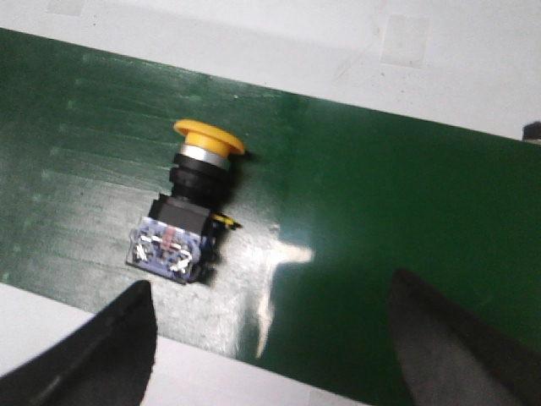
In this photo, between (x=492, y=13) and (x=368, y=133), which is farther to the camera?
(x=492, y=13)

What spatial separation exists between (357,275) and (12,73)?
232mm

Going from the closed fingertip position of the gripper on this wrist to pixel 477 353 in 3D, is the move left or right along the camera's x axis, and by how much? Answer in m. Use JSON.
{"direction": "right", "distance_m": 0.036}

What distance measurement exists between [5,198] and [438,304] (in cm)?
23.6

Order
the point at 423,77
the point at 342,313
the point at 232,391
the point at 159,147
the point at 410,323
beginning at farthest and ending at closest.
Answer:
the point at 423,77 > the point at 232,391 > the point at 159,147 > the point at 342,313 > the point at 410,323

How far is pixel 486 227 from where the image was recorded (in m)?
0.211

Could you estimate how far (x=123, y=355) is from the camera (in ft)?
0.305

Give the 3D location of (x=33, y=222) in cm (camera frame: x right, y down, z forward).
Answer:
(-13.3, 1.6, 23.1)

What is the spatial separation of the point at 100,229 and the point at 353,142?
5.76 inches

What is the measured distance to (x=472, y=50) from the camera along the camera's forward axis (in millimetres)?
300

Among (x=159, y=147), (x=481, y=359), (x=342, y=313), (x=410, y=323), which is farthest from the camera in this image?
(x=159, y=147)

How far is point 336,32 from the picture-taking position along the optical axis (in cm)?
31.1

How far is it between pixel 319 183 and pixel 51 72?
0.564 feet

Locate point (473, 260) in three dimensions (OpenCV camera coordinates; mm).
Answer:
(100, 33, 209)

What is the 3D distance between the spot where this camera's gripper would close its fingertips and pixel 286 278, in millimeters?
99

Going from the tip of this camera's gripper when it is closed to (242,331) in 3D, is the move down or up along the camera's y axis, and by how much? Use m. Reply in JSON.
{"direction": "down", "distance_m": 0.038}

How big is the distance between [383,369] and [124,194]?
162 mm

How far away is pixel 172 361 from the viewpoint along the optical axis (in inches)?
10.91

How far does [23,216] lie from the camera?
0.232 meters

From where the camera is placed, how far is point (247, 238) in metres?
0.220

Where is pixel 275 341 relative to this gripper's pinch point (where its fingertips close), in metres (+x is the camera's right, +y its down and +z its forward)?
(0.000, 0.042, 0.093)

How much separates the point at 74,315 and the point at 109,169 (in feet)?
0.394

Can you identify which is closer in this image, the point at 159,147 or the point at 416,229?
the point at 416,229

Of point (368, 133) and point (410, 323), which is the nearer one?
point (410, 323)

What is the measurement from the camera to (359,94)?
29.7cm

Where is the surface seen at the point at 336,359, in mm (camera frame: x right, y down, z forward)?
(31, 82, 206)

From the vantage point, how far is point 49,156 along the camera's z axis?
23.7 cm
